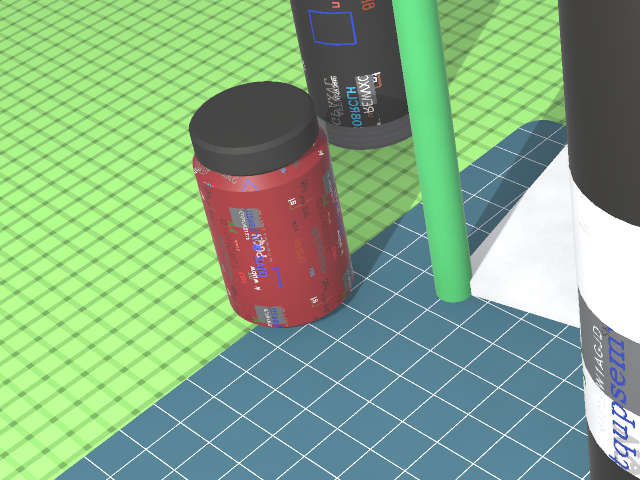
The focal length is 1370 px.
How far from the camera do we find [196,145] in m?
0.592

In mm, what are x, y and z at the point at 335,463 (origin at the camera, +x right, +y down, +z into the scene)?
(6, 93, 571)

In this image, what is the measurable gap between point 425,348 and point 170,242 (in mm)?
166

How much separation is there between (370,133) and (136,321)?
0.561 feet

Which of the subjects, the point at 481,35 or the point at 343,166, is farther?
the point at 481,35

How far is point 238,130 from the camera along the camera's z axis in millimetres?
590

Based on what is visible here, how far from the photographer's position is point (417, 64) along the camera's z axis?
56.0 centimetres

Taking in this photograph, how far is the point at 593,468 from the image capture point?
0.520 metres

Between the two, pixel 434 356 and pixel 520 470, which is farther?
pixel 434 356

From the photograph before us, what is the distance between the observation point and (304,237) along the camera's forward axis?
0.608 metres

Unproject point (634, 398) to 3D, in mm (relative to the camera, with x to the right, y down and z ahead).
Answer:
(106, 54, 463)

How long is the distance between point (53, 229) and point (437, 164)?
0.816 ft

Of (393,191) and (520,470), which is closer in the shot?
(520,470)

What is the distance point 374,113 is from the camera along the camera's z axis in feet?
2.419

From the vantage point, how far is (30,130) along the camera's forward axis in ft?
2.719

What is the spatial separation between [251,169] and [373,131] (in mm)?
174

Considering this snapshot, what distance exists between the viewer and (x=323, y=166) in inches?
23.71

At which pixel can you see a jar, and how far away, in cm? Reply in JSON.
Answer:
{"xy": [271, 203], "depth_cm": 59.2}
